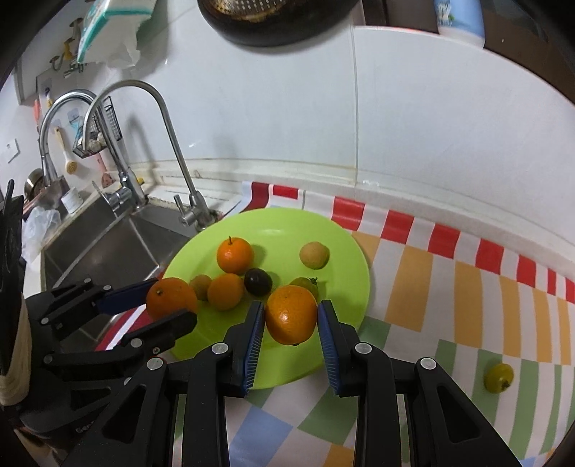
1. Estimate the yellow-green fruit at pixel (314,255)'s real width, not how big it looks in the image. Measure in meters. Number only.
0.029
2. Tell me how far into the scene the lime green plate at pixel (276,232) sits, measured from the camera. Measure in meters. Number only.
0.269
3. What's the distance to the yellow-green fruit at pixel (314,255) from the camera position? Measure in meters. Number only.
0.217
